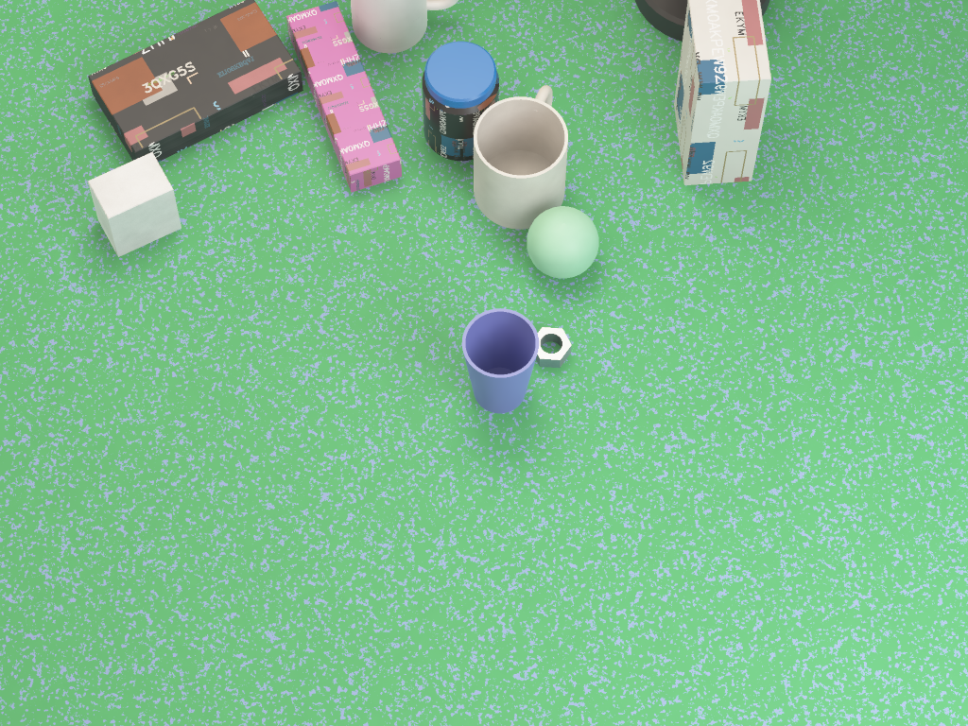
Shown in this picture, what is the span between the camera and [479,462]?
2.29 m

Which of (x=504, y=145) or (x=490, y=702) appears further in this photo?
(x=504, y=145)

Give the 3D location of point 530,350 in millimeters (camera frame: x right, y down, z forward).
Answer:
(42, -11, 2263)

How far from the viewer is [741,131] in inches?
91.85

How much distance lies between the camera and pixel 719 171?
7.861ft

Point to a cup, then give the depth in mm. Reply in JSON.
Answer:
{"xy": [500, 357], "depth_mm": 2313}

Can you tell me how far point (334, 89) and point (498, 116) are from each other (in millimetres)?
170

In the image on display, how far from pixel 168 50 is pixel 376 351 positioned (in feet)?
1.20

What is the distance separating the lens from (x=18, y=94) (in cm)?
245.7

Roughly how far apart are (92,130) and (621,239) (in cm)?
51.7

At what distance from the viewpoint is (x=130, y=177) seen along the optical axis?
2.33 metres

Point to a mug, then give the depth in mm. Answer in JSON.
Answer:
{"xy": [520, 160], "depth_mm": 2422}

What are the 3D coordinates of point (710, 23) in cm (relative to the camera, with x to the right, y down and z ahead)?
(20.2, -30.4, 227.9)

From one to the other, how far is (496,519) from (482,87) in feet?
1.30

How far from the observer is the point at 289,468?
2.29 meters

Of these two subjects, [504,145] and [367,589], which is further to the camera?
[504,145]

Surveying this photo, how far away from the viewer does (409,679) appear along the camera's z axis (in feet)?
7.22

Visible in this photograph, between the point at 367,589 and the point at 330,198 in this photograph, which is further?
the point at 330,198

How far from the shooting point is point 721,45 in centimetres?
226.8
